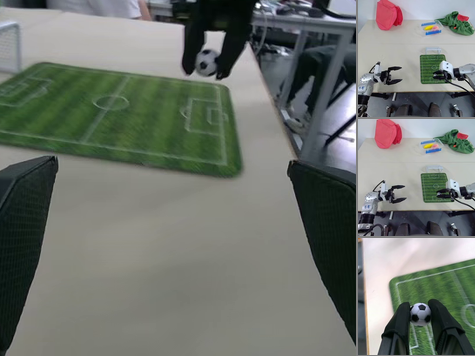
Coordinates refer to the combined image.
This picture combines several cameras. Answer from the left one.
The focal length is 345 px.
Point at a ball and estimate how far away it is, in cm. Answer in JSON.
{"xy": [207, 62], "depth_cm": 32.7}
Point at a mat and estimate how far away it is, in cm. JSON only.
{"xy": [106, 108], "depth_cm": 31.2}
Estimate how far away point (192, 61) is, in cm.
33.6
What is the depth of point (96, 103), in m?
0.321
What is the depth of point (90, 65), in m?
0.422
